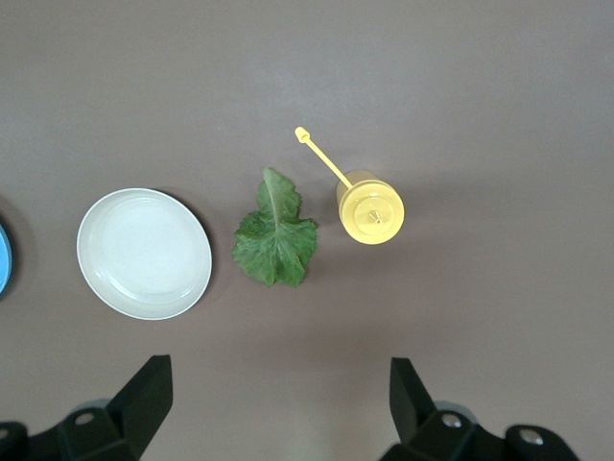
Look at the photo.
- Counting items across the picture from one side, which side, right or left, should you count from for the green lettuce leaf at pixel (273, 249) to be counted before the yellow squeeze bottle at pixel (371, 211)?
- Left.
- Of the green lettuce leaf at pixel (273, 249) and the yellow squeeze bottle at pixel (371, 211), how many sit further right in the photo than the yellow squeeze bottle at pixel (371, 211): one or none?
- None.
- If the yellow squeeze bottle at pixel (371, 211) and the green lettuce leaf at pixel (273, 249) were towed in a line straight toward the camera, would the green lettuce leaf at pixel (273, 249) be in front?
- No.
